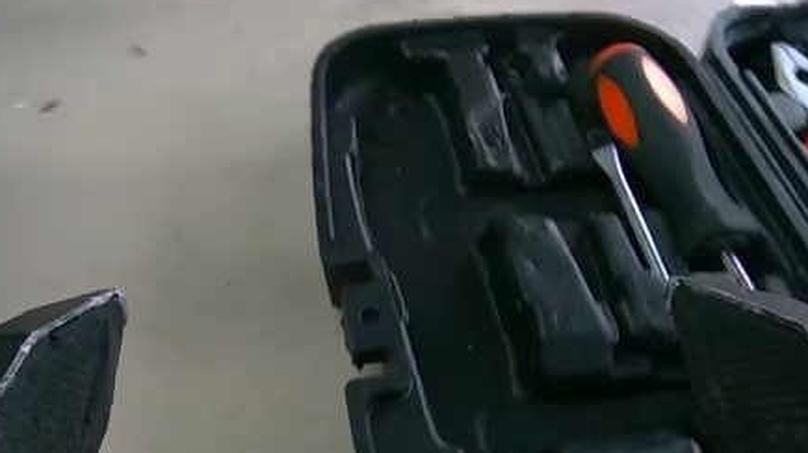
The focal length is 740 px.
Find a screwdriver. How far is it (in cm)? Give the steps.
Pixel: (645, 114)
Edges: (648, 185), (704, 152)
Apparent size = sqrt((704 - 648)^2 + (185 - 152)^2) = 65 px
True size: about 2.0 cm
Depth = focal length * true size / apparent size = 740 * 2.0 / 65 = 22.8 cm
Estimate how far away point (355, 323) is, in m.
0.19
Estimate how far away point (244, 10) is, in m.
0.31
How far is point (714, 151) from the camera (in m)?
0.23
